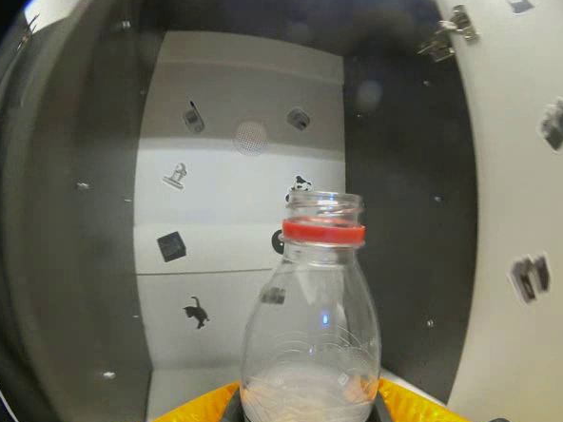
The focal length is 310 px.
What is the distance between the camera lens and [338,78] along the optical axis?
0.532 m

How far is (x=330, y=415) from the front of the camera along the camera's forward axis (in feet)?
0.289

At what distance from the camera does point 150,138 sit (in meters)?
0.413

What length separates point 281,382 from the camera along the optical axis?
94mm

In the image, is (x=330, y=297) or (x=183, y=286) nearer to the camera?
(x=330, y=297)

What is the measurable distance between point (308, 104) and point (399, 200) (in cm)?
26.0

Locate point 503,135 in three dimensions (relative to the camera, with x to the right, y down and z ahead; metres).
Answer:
(0.209, -0.088, 0.224)

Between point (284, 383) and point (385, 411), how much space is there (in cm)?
4.8

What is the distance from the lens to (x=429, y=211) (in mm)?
331

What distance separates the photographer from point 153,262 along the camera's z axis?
0.401m

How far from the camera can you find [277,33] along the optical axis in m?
0.460

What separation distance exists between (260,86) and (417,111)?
0.268 metres

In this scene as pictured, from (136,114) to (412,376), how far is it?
556mm

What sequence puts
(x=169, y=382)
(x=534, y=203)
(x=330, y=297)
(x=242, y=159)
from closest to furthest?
(x=330, y=297), (x=534, y=203), (x=169, y=382), (x=242, y=159)

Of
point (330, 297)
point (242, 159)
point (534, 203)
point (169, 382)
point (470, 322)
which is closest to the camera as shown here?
point (330, 297)

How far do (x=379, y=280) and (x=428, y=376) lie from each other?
0.177 meters

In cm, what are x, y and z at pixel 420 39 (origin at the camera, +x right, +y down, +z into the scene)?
(18.0, -27.2, 31.7)

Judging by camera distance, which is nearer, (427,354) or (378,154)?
(427,354)

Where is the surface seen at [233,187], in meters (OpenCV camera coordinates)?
(-0.073, -0.040, 0.452)

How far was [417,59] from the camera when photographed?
333 millimetres

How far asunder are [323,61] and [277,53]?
9.5 centimetres

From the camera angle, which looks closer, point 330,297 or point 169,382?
point 330,297

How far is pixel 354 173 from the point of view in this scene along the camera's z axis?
1.606 ft
